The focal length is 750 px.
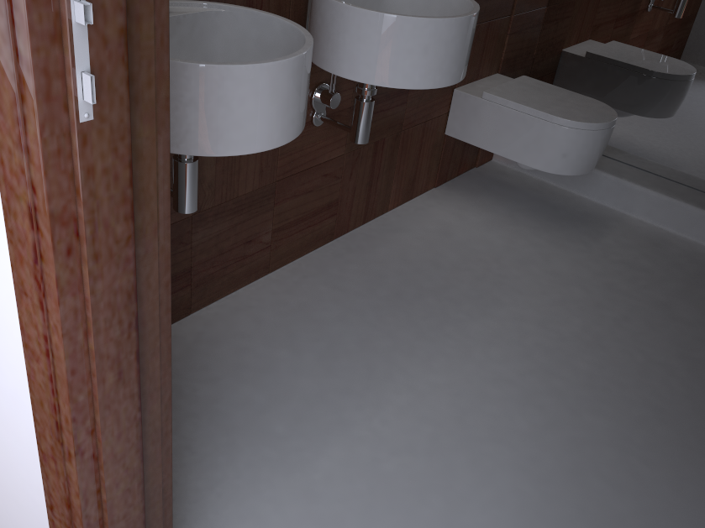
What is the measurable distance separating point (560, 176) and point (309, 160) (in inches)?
52.5

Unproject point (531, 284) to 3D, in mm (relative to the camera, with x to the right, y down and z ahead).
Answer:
(585, 66, 2448)

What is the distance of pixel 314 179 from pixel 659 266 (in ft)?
4.22

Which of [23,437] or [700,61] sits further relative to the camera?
[700,61]

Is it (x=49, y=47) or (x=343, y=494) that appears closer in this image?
(x=49, y=47)

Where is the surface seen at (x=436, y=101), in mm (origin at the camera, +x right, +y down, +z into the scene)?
(300, -580, 2684)

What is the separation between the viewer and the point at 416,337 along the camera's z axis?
6.97 ft

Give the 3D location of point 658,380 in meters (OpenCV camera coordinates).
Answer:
(0.86, 0.33, 2.10)

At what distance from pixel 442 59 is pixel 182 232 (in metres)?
0.77

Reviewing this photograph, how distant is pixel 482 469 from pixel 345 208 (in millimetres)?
1068

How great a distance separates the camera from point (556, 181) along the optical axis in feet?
10.3

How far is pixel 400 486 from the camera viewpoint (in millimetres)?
1650

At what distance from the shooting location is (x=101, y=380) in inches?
33.7

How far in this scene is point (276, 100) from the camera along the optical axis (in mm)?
1337

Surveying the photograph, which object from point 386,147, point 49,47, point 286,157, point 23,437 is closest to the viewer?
point 49,47

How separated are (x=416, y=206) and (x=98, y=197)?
84.2 inches

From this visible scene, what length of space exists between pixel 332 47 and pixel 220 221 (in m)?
0.55

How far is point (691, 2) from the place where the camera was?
273 centimetres

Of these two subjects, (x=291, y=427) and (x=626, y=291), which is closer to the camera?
(x=291, y=427)

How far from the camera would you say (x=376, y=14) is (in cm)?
168

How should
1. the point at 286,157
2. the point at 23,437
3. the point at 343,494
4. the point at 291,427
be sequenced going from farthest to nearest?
the point at 286,157, the point at 291,427, the point at 343,494, the point at 23,437

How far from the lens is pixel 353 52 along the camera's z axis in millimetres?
1744

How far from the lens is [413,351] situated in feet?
6.78
